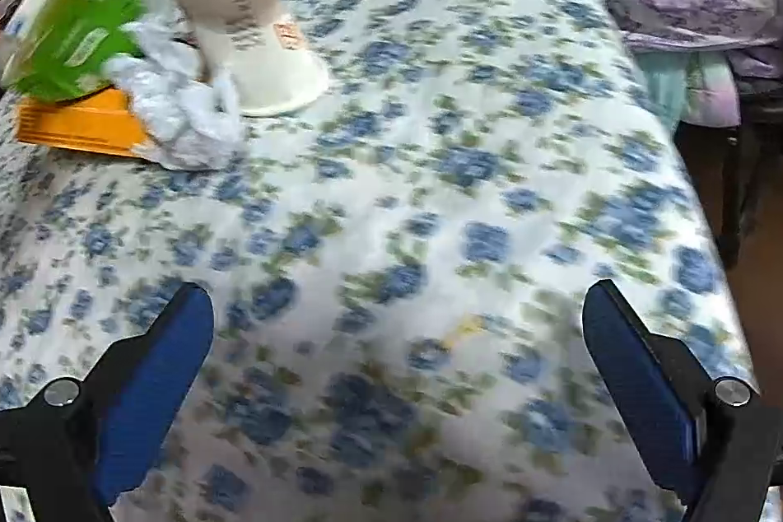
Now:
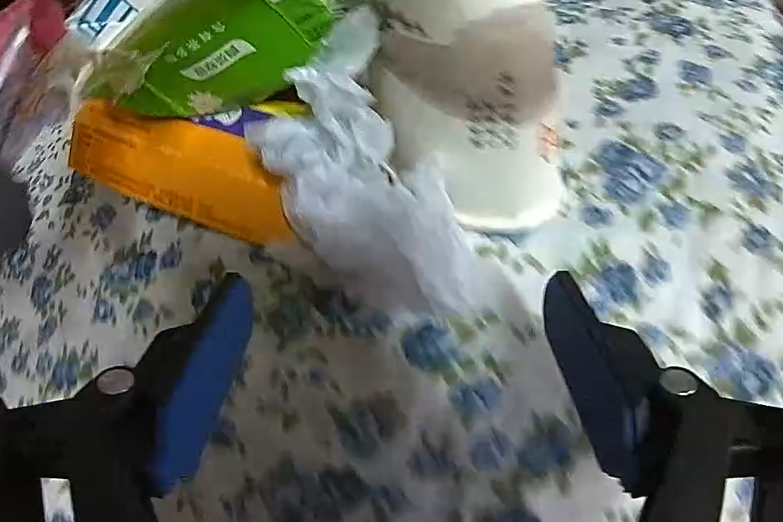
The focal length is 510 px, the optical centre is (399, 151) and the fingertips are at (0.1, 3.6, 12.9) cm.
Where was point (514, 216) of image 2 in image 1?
[290, 99]
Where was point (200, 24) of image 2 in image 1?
[66, 24]
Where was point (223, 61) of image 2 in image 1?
[89, 47]
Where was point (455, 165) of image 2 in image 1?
[238, 69]
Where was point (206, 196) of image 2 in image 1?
[101, 133]
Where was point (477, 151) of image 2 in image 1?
[243, 52]
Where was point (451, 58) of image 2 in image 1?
out of view
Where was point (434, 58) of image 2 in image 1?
out of view
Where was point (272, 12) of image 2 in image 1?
[108, 6]
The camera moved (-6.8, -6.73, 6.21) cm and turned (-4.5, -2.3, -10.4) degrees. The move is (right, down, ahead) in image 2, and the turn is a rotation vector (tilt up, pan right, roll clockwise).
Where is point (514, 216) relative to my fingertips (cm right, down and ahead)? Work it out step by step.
Match in image 1: (290, 99)
Lens distortion: small
With the camera's turn undone = (290, 99) rotated by (4.5, 2.3, 10.4) degrees = (325, 42)
Disparity in x = 325 − 514 = -189 px
Pixels from centre = 325 − 399 = -74 px
Depth = (focal length × move right − pixels from centre × move ahead) / disparity = (510 × (-6.8) − (-74) × 6.21) / (-189) = (-3468 − (-459.54)) / (-189) = -3008.46 / (-189) = 15.9 cm
Right of the camera = (x − centre x) × depth / focal length = (514 − 399) × 15.9 / 510 = 3.6 cm
Down from the camera = (y − centre y) × depth / focal length = (216 − 151) × 15.9 / 510 = 2.0 cm
Offset = (right, down, depth) − fingertips = (3.6, 2.0, 15.9) − (0.1, 3.6, 12.9) = (3.5, -1.6, 3.0) cm
Between the fingers? no
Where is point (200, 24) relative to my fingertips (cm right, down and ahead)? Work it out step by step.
Match in image 1: (66, 24)
Lens distortion: too large to triangulate
Estimated depth ≈ 12.5 cm
Right of the camera ≈ -5.3 cm
Down from the camera ≈ -3.4 cm
Offset = (right, down, depth) − fingertips = (-5.3, -3.4, 12.5) − (0.1, 3.6, 12.9) = (-5.4, -7.0, -0.4) cm
Between the fingers? no
